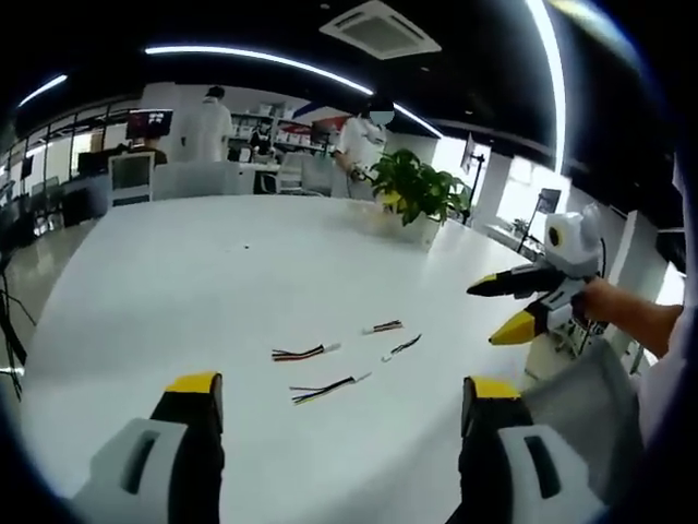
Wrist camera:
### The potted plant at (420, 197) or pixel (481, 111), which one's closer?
potted plant at (420, 197)

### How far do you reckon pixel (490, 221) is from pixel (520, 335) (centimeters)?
532.9

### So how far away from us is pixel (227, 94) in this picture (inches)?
143.6

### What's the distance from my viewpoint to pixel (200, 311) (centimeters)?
28.5

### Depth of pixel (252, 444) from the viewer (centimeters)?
15.2

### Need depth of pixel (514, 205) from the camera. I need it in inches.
156.2

